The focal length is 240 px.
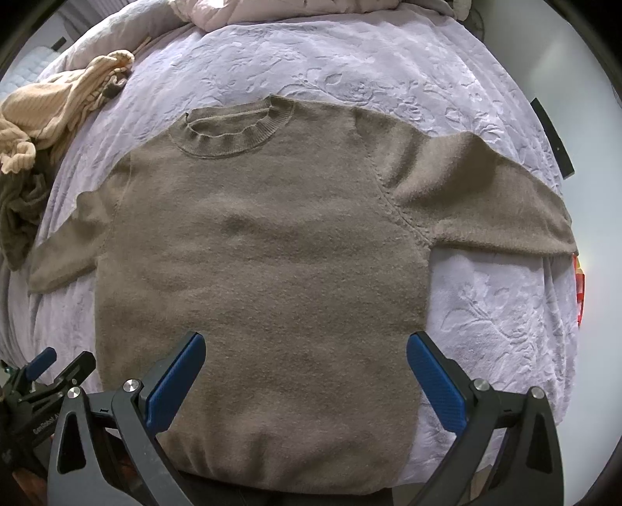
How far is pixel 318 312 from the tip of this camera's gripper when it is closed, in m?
0.088

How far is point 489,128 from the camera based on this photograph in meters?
0.210

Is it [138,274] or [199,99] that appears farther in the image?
[199,99]

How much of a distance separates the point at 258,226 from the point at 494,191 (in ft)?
0.896

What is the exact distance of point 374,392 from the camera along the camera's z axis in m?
0.197

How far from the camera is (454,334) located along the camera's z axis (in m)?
0.196

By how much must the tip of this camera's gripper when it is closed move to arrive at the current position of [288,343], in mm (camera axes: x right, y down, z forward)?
(-17, 36, 84)

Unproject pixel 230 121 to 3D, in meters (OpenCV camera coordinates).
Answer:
(-0.097, -0.186, 0.257)

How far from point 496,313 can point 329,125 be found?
282 millimetres

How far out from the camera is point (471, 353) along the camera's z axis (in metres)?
0.186

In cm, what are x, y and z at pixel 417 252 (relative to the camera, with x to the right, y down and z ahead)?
(10.6, -1.3, 21.0)

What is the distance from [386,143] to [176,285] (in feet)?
0.934

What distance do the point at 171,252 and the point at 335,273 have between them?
182 mm

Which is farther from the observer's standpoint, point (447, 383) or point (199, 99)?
point (199, 99)

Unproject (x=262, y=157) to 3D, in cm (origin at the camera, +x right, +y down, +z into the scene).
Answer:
(-4.9, -12.4, 25.2)

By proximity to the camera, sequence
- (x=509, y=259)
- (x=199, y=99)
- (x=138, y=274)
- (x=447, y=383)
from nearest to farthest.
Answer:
(x=447, y=383) → (x=509, y=259) → (x=138, y=274) → (x=199, y=99)

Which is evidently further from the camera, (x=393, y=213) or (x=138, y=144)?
(x=138, y=144)

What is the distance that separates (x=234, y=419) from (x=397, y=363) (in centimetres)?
17.3

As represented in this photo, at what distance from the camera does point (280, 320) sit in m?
0.218

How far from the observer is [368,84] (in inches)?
9.87

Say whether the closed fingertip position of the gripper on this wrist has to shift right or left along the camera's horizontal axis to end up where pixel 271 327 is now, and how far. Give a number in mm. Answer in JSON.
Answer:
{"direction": "left", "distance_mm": 33}

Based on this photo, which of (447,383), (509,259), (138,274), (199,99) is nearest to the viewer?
(447,383)

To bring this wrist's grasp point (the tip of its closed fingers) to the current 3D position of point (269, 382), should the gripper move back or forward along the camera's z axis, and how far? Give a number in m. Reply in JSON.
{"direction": "forward", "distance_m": 0.079}

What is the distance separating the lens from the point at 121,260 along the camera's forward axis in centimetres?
24.2

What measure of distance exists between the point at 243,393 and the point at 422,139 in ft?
1.133

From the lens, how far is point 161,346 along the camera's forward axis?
220 mm

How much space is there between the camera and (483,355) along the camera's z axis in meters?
0.181
